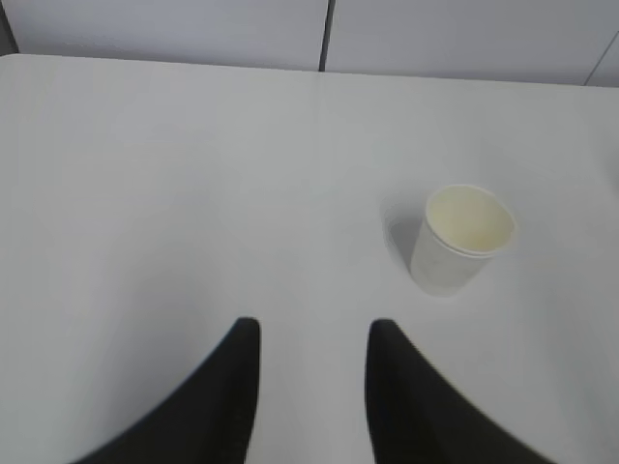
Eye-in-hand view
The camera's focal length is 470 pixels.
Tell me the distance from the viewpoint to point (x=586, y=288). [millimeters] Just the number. 457
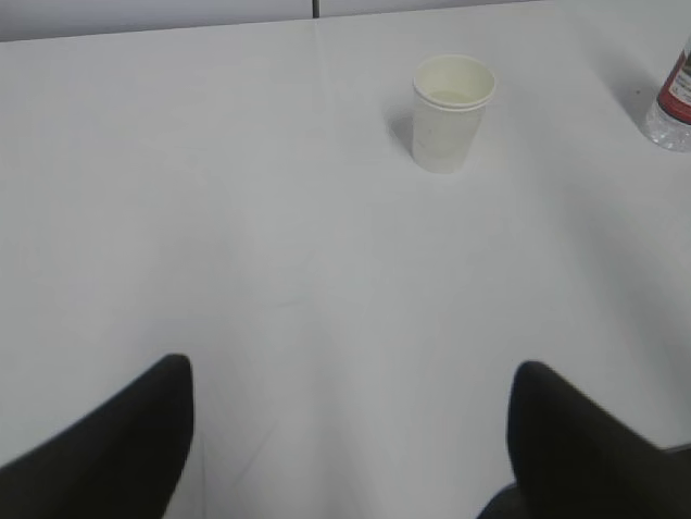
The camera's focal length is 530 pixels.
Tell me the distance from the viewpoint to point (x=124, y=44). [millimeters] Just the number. 616
